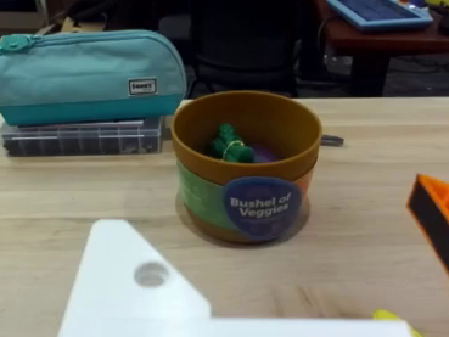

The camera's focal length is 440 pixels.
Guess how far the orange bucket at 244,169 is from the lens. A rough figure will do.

Approx. 35 centimeters

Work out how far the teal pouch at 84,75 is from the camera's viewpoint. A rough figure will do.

Approx. 50 centimeters

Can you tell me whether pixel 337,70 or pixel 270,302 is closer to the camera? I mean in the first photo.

Pixel 270,302

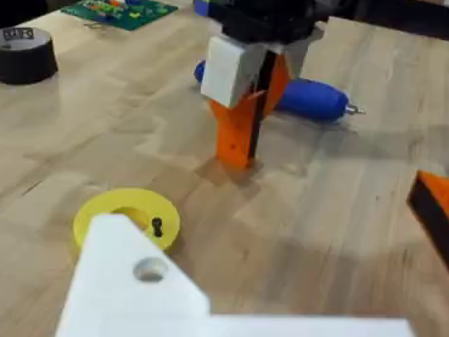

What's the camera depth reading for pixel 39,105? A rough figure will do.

Approx. 53 centimeters

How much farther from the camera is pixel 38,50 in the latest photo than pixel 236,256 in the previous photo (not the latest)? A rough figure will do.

16 centimeters

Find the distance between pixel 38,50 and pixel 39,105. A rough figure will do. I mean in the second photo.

Approx. 8 centimeters

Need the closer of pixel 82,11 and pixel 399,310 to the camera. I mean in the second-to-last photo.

Pixel 399,310

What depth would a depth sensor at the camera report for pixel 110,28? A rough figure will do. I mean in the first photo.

Approx. 283 centimeters

